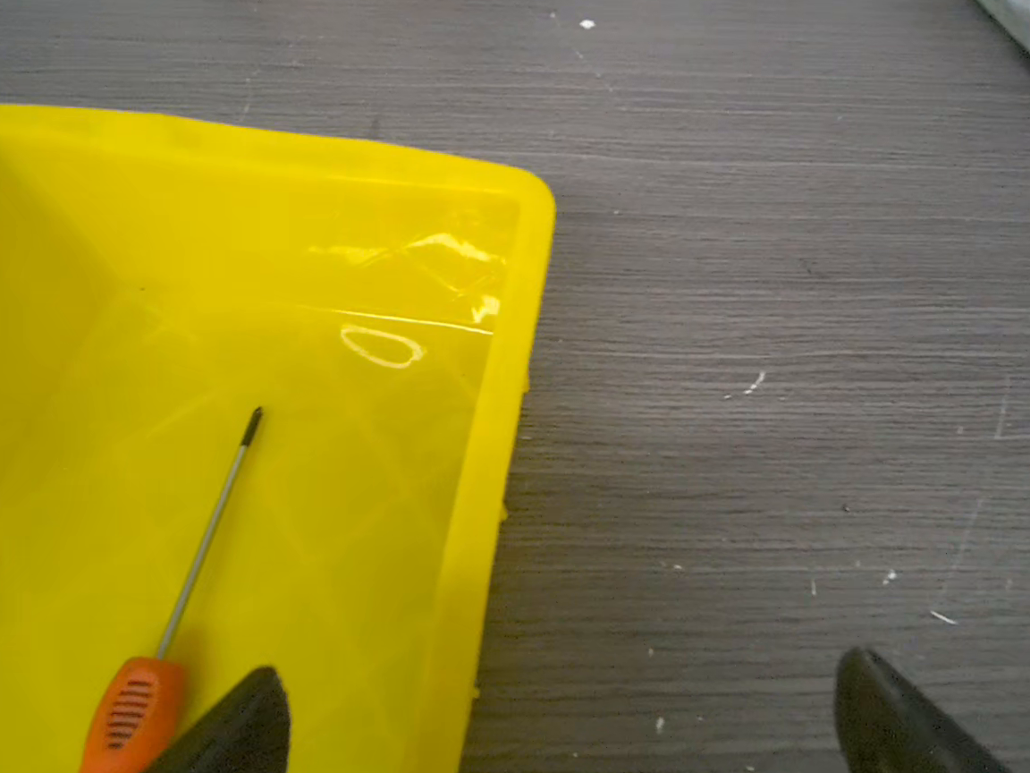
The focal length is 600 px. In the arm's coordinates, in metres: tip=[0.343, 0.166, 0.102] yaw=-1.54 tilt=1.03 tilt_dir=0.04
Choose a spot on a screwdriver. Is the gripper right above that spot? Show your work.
Screwdriver: at (135, 707)
Going straight down, the gripper lands at: (574, 699)
Offset right in the picture ≈ -0.112 m
Offset up in the picture ≈ -0.002 m
Picture right, in the arm's axes = (cos(yaw), sin(yaw)) = (cos(-1.54), sin(-1.54)) = (0.031, -1.000)
Picture up, in the arm's axes = (-sin(yaw), cos(yaw)) = (1.000, 0.031)
Move = offset right * picture right + offset up * picture up = -0.112 * (0.031, -1.000) + (-0.002) * (1.000, 0.031) = (-0.005, 0.112) m
Goal = tip + move = (0.343, 0.166) + (-0.005, 0.112) = (0.338, 0.278) m
Length of the move = sqrt((-0.005)^2 + 0.112^2) = 0.112 m
Lined up (within 0.02 m)? 0.112 >= 0.02, so no
